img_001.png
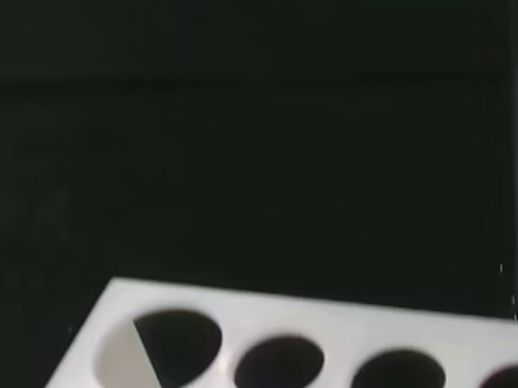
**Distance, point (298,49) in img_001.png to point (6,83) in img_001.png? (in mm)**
143 mm

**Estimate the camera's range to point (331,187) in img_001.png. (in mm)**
429 mm

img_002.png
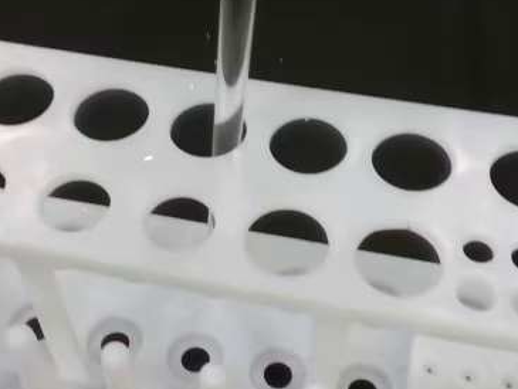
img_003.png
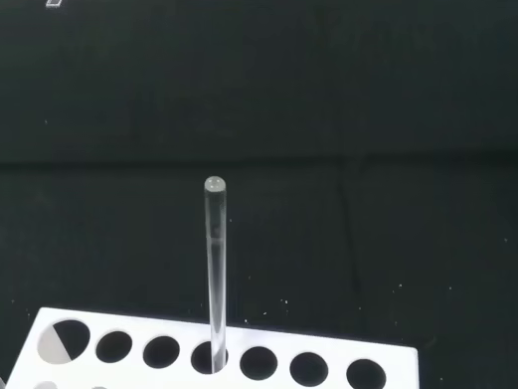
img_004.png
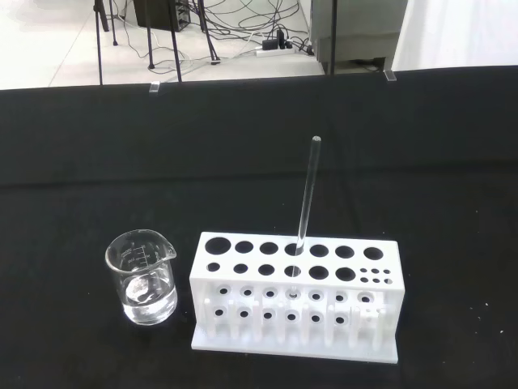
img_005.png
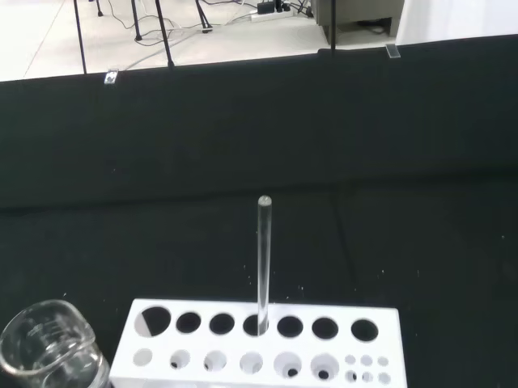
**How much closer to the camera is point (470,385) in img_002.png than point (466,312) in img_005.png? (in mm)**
229 mm

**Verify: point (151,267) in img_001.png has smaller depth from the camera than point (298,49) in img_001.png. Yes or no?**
yes

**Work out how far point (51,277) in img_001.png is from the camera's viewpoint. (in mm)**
423 mm

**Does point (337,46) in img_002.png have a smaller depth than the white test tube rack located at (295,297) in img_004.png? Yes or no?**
yes

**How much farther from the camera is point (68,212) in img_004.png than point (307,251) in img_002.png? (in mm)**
431 mm

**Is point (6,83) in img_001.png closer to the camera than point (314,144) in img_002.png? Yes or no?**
no

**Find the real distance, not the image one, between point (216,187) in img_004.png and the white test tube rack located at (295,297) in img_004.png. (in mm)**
302 mm

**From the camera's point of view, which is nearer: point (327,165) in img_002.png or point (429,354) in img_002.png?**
point (429,354) in img_002.png

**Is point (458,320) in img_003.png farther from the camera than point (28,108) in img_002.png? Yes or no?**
yes

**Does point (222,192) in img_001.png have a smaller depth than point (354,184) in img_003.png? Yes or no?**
yes

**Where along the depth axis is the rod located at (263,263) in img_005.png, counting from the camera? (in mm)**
330 mm

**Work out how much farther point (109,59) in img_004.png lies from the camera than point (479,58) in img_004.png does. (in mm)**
1468 mm

